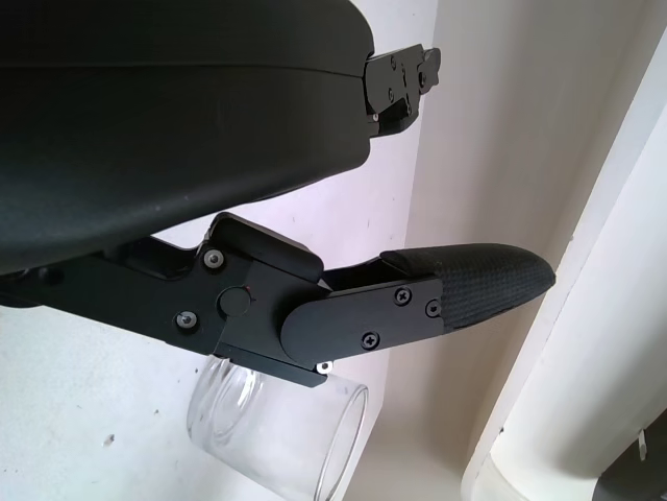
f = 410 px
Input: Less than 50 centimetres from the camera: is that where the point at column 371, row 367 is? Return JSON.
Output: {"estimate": false}
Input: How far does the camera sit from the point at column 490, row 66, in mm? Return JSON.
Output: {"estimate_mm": 480}
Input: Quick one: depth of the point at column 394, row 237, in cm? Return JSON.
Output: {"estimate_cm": 58.4}
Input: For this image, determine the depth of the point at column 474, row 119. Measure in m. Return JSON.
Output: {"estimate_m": 0.516}
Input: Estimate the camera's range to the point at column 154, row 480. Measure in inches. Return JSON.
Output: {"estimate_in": 9.0}
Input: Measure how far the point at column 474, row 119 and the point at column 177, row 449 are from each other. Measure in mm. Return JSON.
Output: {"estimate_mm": 479}
